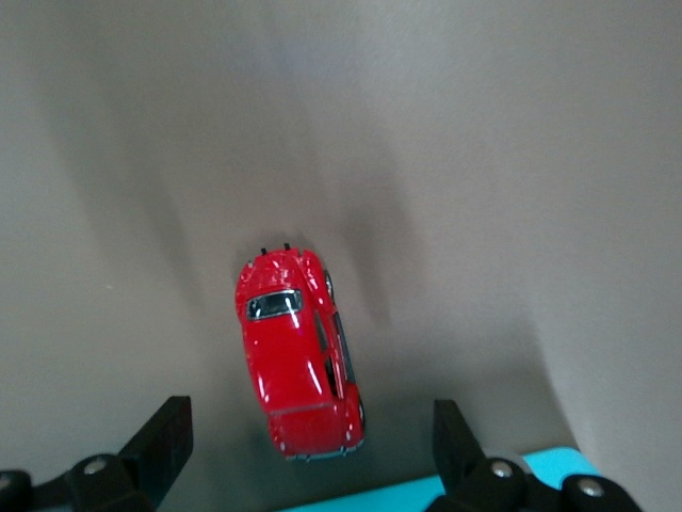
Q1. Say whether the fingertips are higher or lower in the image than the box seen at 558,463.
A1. higher

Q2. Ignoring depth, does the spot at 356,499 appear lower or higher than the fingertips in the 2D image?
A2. lower

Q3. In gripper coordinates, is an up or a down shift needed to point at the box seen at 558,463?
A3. down

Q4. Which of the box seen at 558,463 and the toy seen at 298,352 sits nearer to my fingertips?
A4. toy

